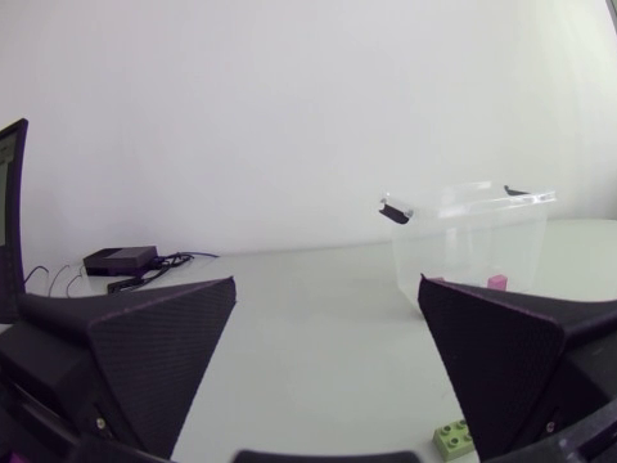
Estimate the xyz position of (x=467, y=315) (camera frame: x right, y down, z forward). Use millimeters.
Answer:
(44, 25, 71)

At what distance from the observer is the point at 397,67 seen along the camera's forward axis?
68.5 cm

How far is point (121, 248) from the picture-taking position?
2.644 ft

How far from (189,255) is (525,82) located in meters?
1.202

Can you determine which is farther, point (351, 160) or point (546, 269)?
point (351, 160)

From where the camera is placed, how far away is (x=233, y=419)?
0.260 meters

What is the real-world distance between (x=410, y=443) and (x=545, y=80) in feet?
3.600

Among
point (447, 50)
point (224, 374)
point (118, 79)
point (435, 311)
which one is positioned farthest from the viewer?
point (118, 79)

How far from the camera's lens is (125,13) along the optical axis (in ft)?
2.128

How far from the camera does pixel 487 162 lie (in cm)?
73.7

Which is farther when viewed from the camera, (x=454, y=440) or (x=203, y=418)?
(x=203, y=418)

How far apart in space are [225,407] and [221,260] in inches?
21.65

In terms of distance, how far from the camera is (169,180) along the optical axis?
0.795 m

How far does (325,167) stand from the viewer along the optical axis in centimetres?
76.8

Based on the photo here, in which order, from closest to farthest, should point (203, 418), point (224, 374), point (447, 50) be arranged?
point (203, 418), point (224, 374), point (447, 50)

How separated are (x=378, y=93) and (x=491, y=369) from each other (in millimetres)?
781

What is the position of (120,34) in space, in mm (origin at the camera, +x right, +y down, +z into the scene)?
(-668, -655, 672)

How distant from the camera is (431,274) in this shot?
39.1cm

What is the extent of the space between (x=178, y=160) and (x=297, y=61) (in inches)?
17.45

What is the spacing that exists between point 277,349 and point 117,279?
0.575 meters

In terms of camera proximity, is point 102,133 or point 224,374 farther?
point 102,133

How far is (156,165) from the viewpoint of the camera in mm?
785

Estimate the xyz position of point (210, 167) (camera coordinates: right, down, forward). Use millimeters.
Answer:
(-281, -176, 781)
